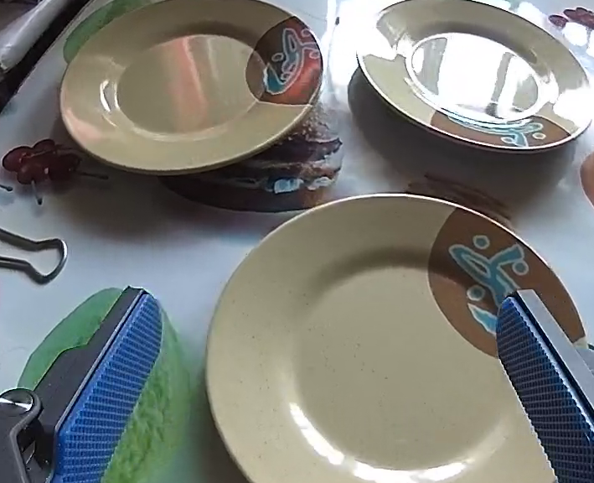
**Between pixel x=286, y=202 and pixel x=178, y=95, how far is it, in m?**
0.090 meters

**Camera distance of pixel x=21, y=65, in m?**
0.336 meters

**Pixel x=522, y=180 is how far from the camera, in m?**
0.250 meters

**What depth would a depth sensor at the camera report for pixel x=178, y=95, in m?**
0.268 meters

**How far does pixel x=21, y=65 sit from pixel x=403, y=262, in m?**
0.314 meters

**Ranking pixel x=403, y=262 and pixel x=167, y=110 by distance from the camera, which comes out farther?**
pixel x=167, y=110

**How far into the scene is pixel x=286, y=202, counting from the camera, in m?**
0.240 meters

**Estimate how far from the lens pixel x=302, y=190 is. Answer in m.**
0.245 meters

